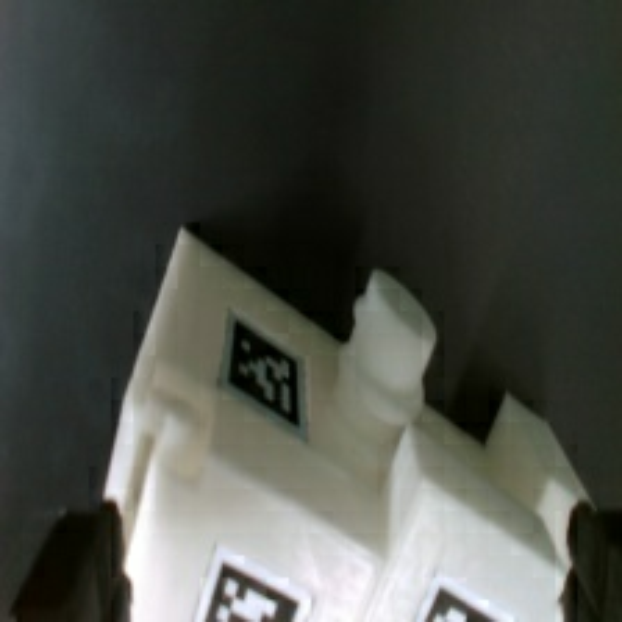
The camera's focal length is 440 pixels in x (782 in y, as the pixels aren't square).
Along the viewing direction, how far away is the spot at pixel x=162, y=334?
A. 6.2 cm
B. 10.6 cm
B. 10.6 cm
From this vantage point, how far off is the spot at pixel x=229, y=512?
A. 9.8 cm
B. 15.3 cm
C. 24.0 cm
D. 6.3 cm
A. 9.8 cm
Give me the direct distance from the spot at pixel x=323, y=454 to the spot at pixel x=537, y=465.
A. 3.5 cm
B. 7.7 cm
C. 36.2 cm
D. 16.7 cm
B. 7.7 cm
